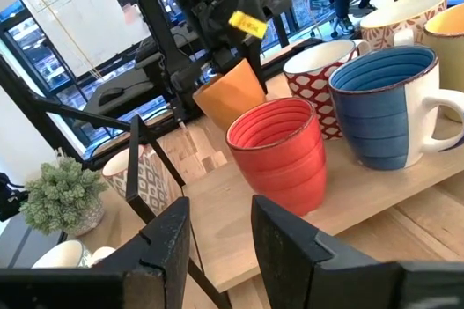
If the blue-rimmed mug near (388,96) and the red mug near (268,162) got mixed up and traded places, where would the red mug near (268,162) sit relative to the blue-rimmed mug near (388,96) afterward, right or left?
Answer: right
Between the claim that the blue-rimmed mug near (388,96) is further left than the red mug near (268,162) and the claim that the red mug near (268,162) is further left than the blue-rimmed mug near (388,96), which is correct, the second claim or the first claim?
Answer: the second claim
